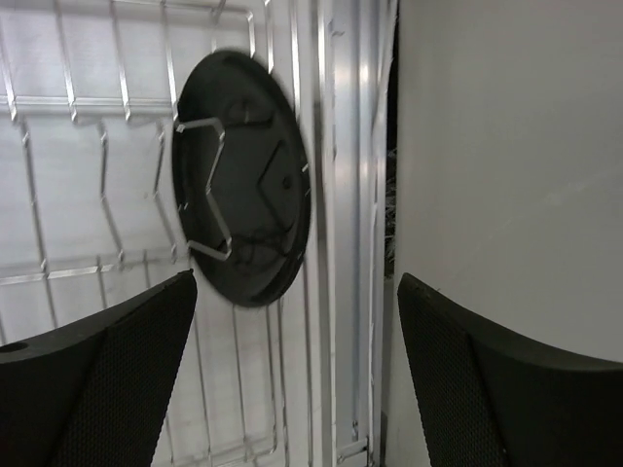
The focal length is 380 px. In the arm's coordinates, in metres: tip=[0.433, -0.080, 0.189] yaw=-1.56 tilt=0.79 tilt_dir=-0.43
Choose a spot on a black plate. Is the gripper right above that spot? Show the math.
Black plate: pixel (260, 182)
Going straight down, the gripper lands at: (246, 244)
Gap right in the picture ~ 0.006 m
Gap up in the picture ~ 0.035 m
Picture right, in the arm's axes = (cos(yaw), sin(yaw)) = (cos(-1.56), sin(-1.56)) = (0.011, -1.000)
Picture up, in the arm's axes = (-sin(yaw), cos(yaw)) = (1.000, 0.011)
Move = gap right * picture right + gap up * picture up = 0.006 * (0.011, -1.000) + 0.035 * (1.000, 0.011) = (0.035, -0.006) m
Target = tip + move = (0.433, -0.080) + (0.035, -0.006) = (0.468, -0.086) m
Length of the move = sqrt(0.035**2 + (-0.006)**2) = 0.036 m
Lined up (within 0.02 m)? 0.036 >= 0.02, so no
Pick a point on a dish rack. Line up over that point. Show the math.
Dish rack: pixel (95, 72)
Going straight down, the gripper lands at: (246, 244)
Gap right in the picture ~ -0.077 m
Gap up in the picture ~ 0.105 m
Picture right, in the arm's axes = (cos(yaw), sin(yaw)) = (cos(-1.56), sin(-1.56)) = (0.011, -1.000)
Picture up, in the arm's axes = (-sin(yaw), cos(yaw)) = (1.000, 0.011)
Move = gap right * picture right + gap up * picture up = -0.077 * (0.011, -1.000) + 0.105 * (1.000, 0.011) = (0.104, 0.078) m
Target = tip + move = (0.433, -0.080) + (0.104, 0.078) = (0.537, -0.002) m
Length of the move = sqrt(0.104**2 + 0.078**2) = 0.130 m
Lined up already (within 0.02 m)? 0.130 >= 0.02, so no
